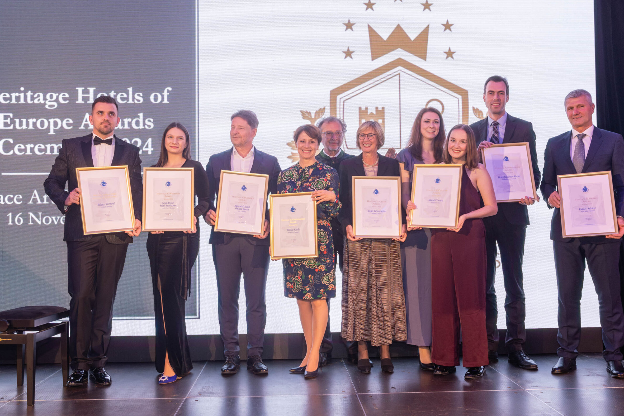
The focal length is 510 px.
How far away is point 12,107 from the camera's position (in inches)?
161

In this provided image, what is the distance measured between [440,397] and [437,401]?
77 millimetres

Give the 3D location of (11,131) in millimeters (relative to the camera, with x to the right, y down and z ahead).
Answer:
(-2358, -601, 4067)

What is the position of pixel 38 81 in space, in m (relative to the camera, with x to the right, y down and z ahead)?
(-2.17, -1.01, 4.11)

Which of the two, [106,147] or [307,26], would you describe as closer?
[106,147]

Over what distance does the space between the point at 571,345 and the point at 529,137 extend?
146cm

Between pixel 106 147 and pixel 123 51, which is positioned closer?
pixel 106 147

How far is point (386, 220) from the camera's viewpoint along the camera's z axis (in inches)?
128

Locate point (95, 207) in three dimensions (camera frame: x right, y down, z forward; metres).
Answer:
(-1.30, 0.00, 3.11)

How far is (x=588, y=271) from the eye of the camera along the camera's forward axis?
4.17 metres

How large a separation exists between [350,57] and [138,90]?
5.68ft

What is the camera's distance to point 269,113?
413 cm

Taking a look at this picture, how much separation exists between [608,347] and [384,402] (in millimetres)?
1621

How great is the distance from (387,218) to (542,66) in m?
2.11

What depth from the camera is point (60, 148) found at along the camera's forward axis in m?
3.41

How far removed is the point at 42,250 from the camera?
4014 mm

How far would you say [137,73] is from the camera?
4147 mm

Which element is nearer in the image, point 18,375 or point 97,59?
point 18,375

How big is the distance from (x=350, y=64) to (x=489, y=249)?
1828mm

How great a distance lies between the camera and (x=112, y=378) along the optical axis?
342 cm

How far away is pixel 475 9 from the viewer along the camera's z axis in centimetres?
423
